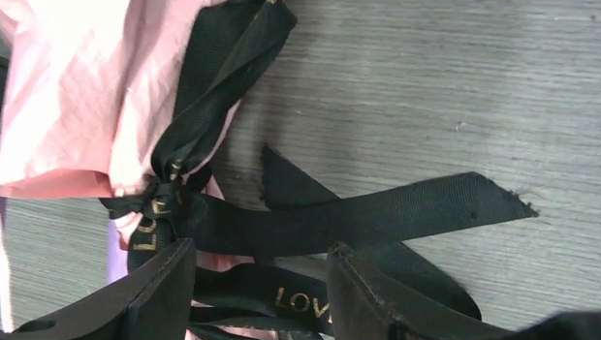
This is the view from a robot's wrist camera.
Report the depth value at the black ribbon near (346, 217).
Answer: About 20.7 centimeters
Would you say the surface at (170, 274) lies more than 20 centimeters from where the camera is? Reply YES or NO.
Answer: NO
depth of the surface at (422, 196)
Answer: About 20.0 centimeters
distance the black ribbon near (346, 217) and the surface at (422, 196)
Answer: About 3.7 centimeters
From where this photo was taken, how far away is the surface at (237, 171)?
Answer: About 21.5 centimeters
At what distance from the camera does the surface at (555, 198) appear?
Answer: About 19.0 centimeters
